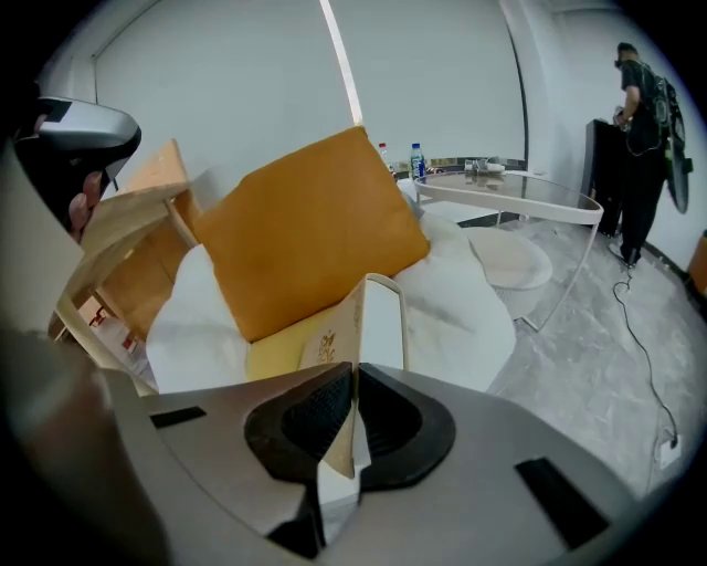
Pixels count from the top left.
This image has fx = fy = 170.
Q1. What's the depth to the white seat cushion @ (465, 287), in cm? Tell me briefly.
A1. 28.7 centimeters, roughly.

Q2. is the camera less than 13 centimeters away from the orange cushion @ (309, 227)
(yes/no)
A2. No.

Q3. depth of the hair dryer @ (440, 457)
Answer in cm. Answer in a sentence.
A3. I can't find the hair dryer in this picture.

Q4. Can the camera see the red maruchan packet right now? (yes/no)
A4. No.

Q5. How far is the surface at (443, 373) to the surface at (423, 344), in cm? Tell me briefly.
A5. 5.9 centimeters

